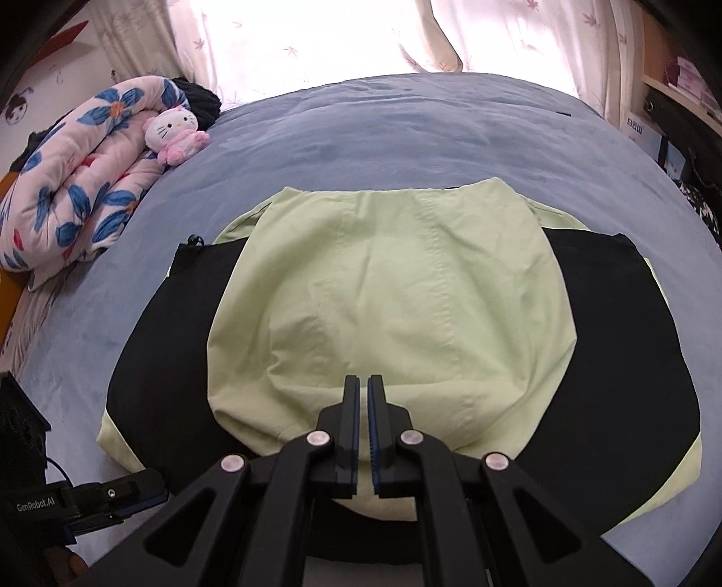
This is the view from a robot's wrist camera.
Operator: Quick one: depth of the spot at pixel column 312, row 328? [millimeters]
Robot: 180 mm
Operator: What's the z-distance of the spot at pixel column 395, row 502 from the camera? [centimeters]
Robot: 12.2 cm
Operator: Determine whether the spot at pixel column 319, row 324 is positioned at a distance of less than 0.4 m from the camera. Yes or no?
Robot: yes
